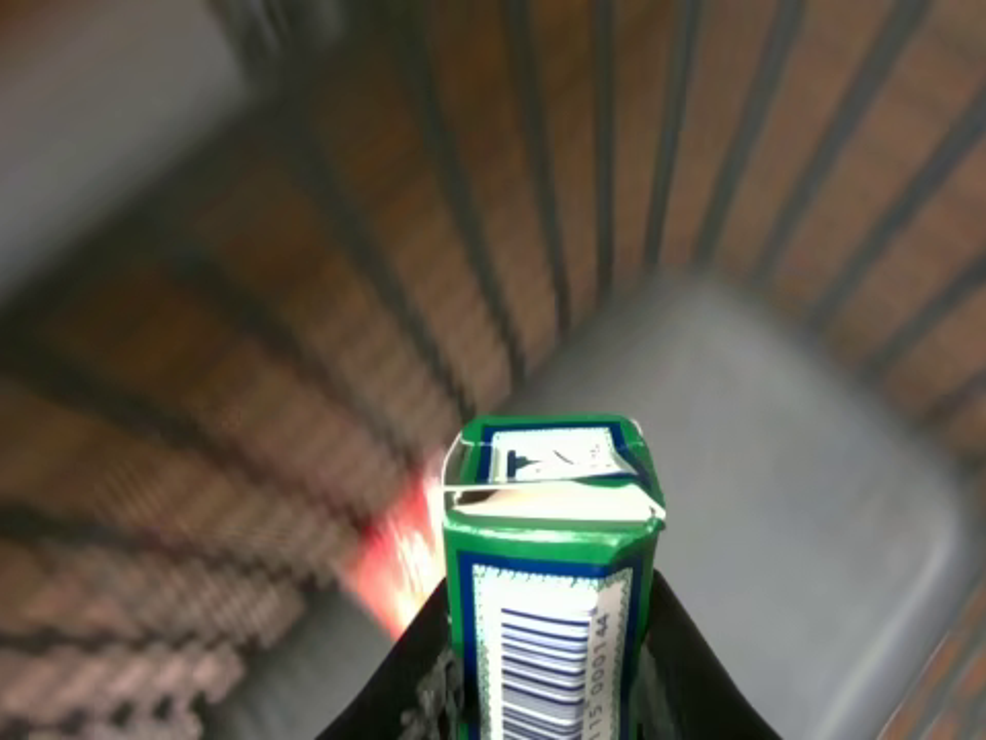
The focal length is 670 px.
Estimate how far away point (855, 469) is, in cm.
34.0
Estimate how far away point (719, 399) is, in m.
0.360
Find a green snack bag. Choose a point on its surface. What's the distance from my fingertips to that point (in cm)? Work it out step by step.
Where the fingertips would meet: at (549, 607), depth ≈ 9.5 cm
Green snack bag: at (547, 475), depth ≈ 7.3 cm
Forward = object depth − fingertip depth = 7.3 − 9.5 = -2.2 cm
Right of the fingertips ≈ 0.0 cm
Down from the fingertips ≈ -2.2 cm
Total distance = √(forward² + right² + down²) = √((-2.2)² + 0.0² + (-2.2)²) = 3.1 cm
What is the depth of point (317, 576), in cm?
30.6
